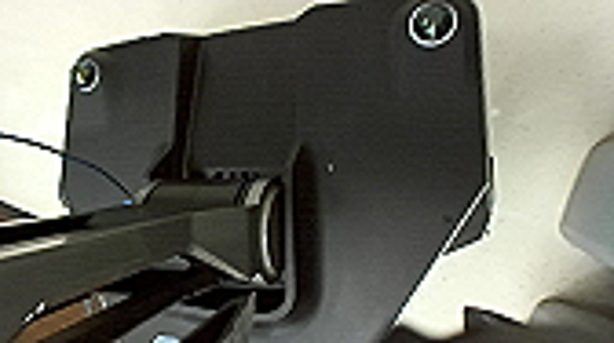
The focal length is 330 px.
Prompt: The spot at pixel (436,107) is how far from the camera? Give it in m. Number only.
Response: 0.394

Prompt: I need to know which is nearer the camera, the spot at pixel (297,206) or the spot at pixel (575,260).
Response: spot at pixel (297,206)

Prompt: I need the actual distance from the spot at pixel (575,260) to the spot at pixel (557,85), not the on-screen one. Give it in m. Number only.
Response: 0.312

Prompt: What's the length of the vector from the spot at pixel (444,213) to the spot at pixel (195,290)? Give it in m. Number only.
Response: 0.277

